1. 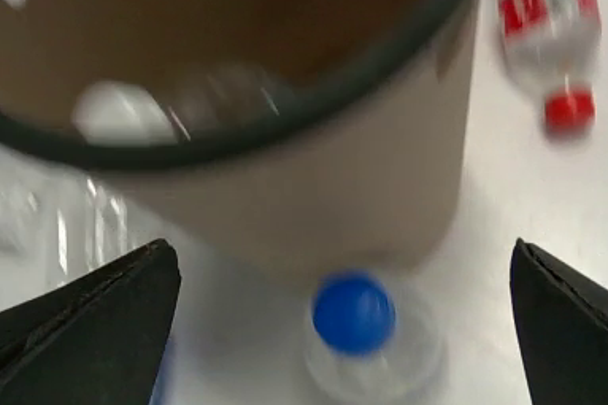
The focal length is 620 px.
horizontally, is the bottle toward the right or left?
right
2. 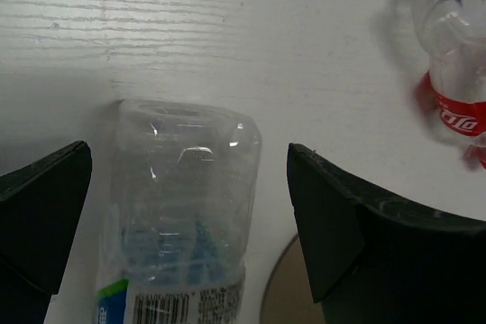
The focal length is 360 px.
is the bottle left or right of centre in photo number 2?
right
